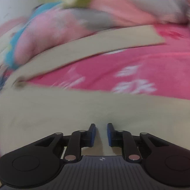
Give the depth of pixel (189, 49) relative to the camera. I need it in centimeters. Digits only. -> 22.6
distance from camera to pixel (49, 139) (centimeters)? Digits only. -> 7.7
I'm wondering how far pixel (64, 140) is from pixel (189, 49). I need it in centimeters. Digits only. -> 40.0
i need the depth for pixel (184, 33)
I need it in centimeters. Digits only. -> 28.7
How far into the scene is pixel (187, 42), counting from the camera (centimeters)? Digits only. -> 25.1
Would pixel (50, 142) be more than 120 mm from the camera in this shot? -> No.
